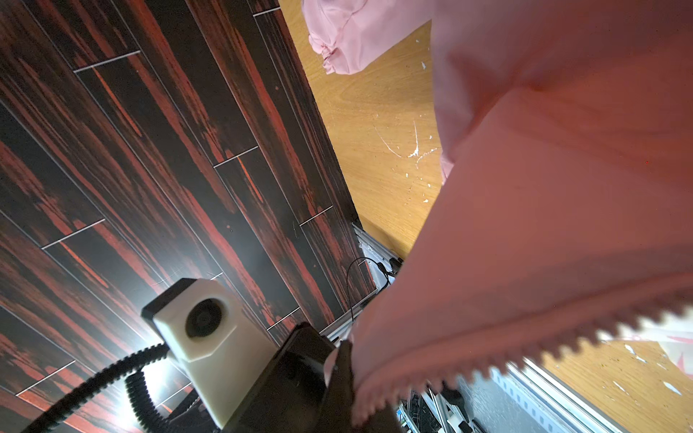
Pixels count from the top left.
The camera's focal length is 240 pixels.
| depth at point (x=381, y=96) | 329 mm |
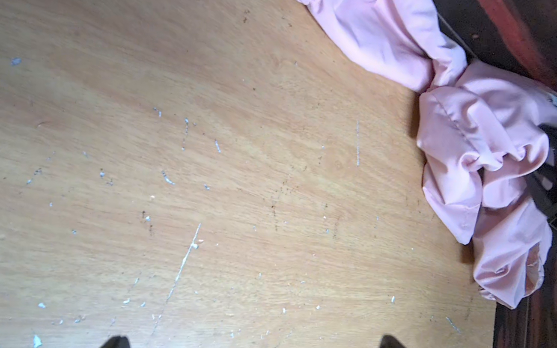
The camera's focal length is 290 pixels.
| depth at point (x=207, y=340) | 232 mm |
